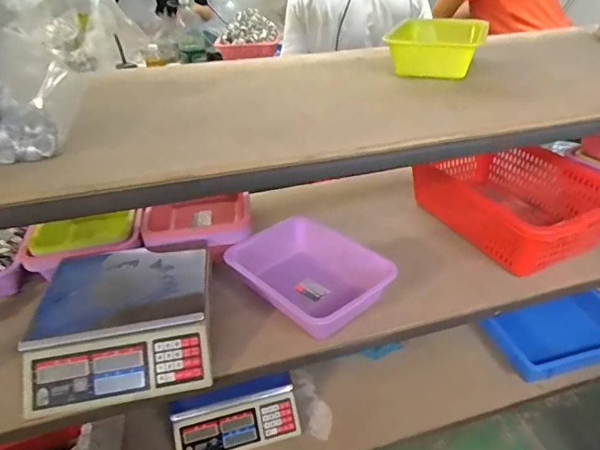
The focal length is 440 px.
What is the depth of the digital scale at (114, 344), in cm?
78.6
